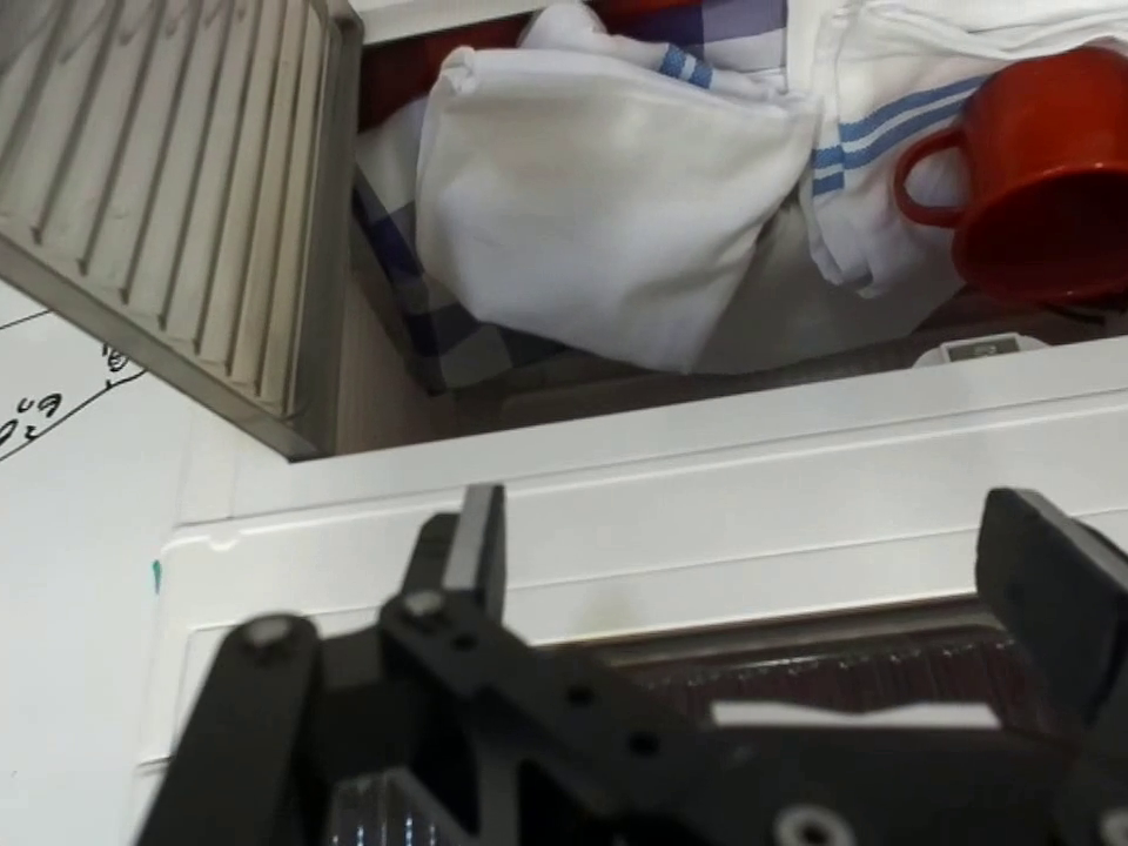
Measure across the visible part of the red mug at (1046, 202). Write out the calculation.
Actual size ≈ 10.8 cm
Endpoints: (997, 73), (1084, 301)
Apparent size = √((1084 - 997)² + (301 - 73)²) = 244 px
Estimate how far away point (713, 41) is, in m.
0.37
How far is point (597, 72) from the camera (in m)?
0.34
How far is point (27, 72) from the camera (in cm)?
19.0
